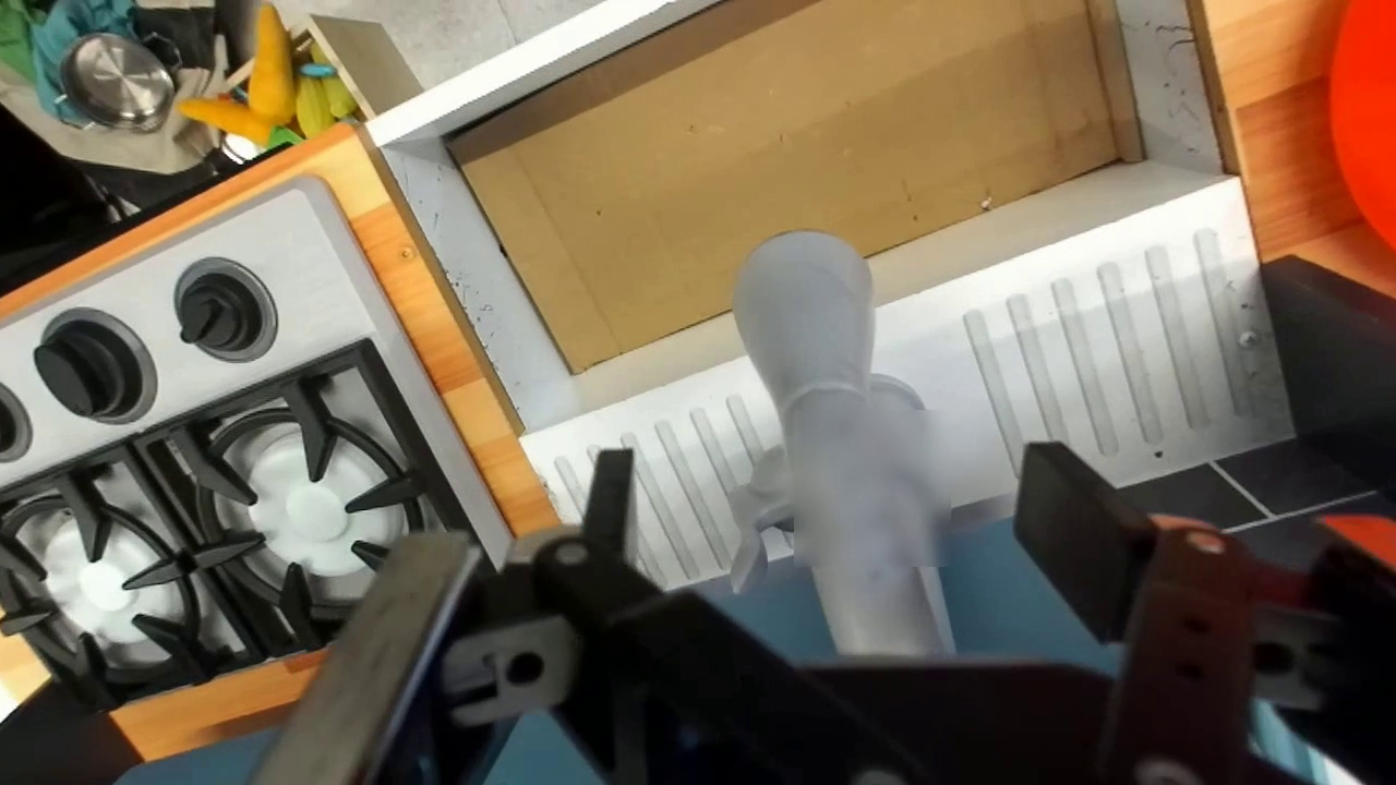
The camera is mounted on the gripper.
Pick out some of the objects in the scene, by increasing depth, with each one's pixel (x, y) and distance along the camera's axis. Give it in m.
- gas stove: [215, 441]; 0.382 m
- wooden box: [363, 53]; 0.819 m
- metal pot: [117, 82]; 0.838 m

